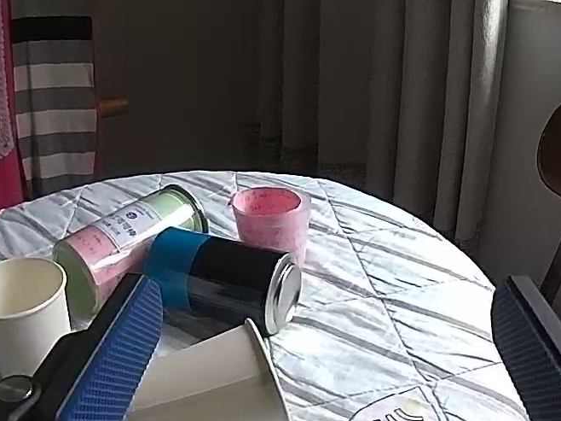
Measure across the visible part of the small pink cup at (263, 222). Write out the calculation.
Physical size ≈ 6.4 cm
Opposite edges: (234, 220), (308, 227)
Size in the image = √((308 − 234)² + (227 − 220)²) = 74 px
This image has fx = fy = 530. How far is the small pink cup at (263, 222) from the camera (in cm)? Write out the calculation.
Distance = focal length × physical size ÷ size in the image = 530 × 6.4 ÷ 74 = 45.8 cm
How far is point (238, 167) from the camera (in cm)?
174.3
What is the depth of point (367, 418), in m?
0.307
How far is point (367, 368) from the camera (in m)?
0.352
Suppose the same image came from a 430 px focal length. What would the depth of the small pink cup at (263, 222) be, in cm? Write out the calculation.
Distance = focal length × physical size ÷ size in the image = 430 × 6.4 ÷ 74 = 37.2 cm
